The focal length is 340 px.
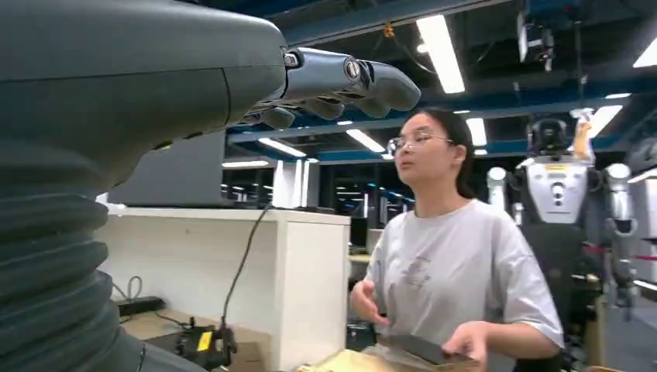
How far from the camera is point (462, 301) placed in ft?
2.08

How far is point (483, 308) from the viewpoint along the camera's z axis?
0.63 m
